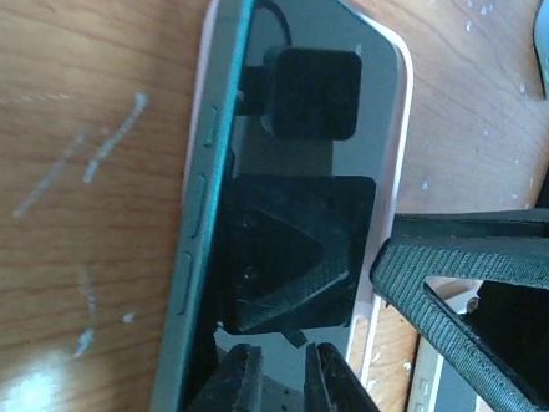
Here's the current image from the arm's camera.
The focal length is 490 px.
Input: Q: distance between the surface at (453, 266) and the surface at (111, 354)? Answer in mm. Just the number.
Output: 92
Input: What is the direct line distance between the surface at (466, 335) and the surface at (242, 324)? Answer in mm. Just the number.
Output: 72
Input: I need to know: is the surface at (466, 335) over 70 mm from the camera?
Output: Yes.
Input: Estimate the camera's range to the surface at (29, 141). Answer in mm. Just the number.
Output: 81
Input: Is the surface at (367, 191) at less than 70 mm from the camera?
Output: No.
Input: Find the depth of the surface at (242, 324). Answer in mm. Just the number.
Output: 105
